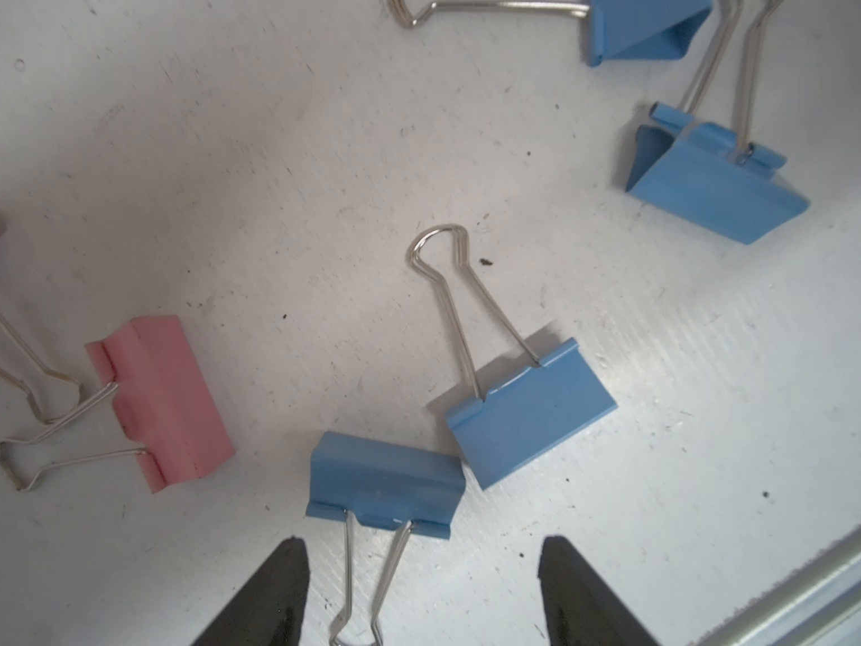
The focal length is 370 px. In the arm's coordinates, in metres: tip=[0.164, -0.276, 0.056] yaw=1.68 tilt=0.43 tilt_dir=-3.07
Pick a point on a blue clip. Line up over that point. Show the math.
Blue clip: at (386, 484)
Where the gripper would land: (405, 494)
Gap right in the picture ≈ -0.006 m
Gap up in the picture ≈ 0.004 m
Picture right, in the arm's axes = (cos(yaw), sin(yaw)) = (cos(1.68), sin(1.68)) = (-0.109, 0.994)
Picture up, in the arm's axes = (-sin(yaw), cos(yaw)) = (-0.994, -0.109)
Move = gap right × picture right + gap up × picture up = -0.006 × (-0.109, 0.994) + 0.004 × (-0.994, -0.109) = (-0.003, -0.006) m
Goal = tip + move = (0.164, -0.276) + (-0.003, -0.006) = (0.161, -0.282) m
Distance to move = √((-0.003)² + (-0.006)²) = 0.007 m
Lined up to begin with (within 0.02 m)? 0.007 < 0.02, so yes
